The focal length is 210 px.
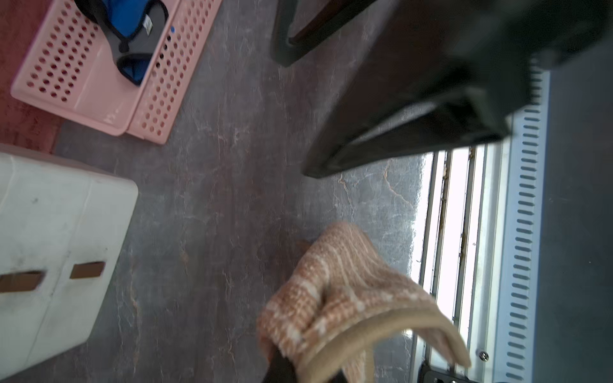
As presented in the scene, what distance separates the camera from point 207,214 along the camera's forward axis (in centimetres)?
35.8

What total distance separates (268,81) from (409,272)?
0.360 meters

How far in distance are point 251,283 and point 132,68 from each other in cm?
43.3

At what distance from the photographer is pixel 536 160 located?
0.285 m

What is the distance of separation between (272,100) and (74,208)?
1.056ft

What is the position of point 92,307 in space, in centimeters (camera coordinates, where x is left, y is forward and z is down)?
(35.0, 35.4, 18.3)

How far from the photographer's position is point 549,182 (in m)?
0.278

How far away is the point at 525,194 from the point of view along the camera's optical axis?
11.07 inches

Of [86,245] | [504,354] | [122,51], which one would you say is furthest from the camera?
[122,51]

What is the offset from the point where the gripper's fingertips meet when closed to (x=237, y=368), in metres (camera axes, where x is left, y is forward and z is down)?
(0.098, 0.218, 0.195)

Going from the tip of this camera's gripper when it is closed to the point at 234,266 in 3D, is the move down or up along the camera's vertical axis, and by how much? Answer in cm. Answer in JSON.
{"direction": "down", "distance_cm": 6.1}

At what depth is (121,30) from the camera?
43.0 cm

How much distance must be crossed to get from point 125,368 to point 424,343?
0.455 m

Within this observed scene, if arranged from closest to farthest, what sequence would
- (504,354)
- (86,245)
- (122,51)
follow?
1. (504,354)
2. (86,245)
3. (122,51)

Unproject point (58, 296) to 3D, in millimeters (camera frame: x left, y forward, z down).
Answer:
(349, 304, 142)

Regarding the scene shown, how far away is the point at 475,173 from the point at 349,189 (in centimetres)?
17.2

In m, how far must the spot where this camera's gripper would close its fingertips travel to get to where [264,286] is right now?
0.252

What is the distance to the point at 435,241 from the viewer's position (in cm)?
29.4

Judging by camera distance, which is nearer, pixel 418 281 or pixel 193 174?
pixel 418 281

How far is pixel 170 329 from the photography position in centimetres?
34.0

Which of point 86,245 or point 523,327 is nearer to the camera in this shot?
point 523,327

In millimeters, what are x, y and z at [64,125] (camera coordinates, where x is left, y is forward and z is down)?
(493, 440, -123)

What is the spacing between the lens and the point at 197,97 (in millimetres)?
395

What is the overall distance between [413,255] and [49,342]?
0.533 meters

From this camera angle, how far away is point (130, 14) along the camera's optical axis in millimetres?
423

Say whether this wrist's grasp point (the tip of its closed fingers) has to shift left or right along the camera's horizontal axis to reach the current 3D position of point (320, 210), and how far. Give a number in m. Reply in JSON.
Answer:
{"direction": "right", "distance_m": 0.024}

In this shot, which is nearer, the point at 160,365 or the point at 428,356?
the point at 428,356
